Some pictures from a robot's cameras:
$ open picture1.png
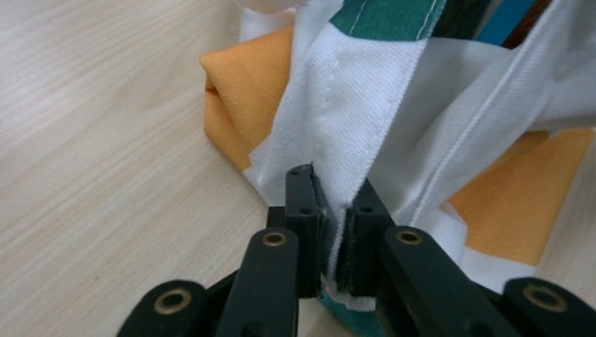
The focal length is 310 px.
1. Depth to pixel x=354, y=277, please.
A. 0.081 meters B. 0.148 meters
A
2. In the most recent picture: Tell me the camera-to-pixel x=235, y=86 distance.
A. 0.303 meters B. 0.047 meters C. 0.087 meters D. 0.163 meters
D
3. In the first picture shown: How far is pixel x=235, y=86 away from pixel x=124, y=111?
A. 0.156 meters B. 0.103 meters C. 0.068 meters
C
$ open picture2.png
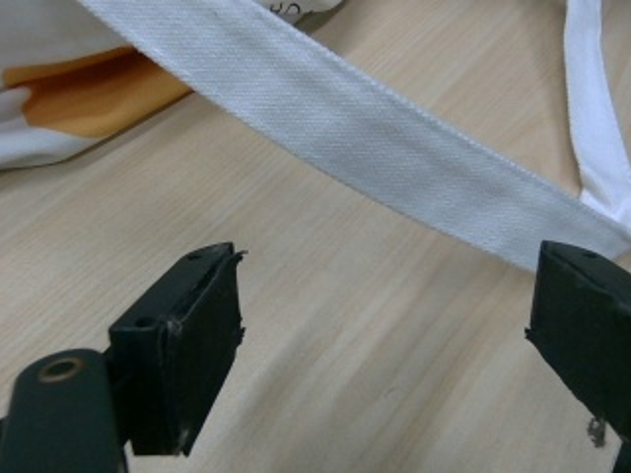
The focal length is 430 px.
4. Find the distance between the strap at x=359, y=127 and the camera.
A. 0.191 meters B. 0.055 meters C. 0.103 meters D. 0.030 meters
C
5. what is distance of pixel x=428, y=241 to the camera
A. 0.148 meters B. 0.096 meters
A
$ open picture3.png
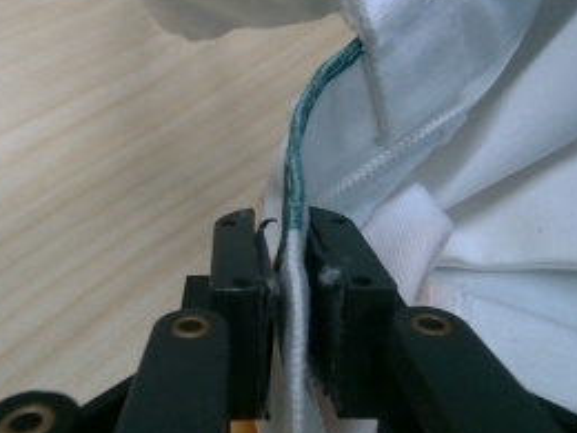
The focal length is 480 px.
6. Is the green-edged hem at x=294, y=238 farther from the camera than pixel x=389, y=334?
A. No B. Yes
B
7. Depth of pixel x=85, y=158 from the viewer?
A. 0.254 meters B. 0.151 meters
B
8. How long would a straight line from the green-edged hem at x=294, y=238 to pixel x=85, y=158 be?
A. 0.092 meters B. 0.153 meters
A
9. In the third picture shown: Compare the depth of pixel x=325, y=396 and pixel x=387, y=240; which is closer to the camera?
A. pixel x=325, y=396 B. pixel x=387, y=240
A
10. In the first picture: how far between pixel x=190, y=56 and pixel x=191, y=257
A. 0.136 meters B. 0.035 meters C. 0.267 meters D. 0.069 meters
A
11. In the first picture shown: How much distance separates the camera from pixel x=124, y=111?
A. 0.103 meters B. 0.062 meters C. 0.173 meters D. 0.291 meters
C
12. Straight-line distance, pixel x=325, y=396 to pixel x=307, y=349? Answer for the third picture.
0.008 meters
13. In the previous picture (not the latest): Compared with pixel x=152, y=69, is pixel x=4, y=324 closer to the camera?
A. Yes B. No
A
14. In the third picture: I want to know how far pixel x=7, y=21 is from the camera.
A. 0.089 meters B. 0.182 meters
B
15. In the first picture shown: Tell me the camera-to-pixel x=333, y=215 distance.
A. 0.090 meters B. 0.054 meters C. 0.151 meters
A
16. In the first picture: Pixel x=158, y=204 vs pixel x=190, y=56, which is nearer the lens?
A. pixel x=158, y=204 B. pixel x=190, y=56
A
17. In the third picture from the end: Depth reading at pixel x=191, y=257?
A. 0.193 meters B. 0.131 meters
B
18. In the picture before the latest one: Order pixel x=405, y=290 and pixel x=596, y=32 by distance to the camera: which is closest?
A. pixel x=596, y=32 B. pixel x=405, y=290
B
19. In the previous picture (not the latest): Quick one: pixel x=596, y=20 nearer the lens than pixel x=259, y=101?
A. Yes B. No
B
